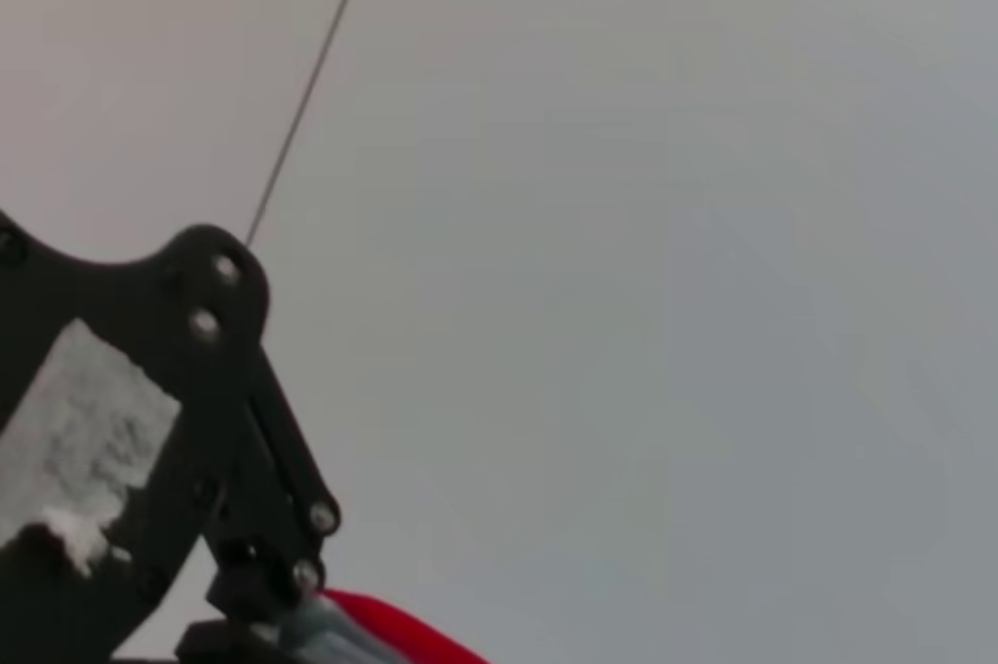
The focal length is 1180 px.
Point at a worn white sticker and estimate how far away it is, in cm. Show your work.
Pixel: (67, 457)
Edge pixels: (11, 419), (133, 492)
Apparent size = sqrt((133 - 11)^2 + (492 - 419)^2) = 142 px
Actual size ≈ 1.4 cm
Distance from the camera = focal length * actual size / apparent size = 1180 * 1.4 / 142 = 11.6 cm
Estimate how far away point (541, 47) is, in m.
0.398
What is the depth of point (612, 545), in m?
0.383
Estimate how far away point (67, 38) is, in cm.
49.9
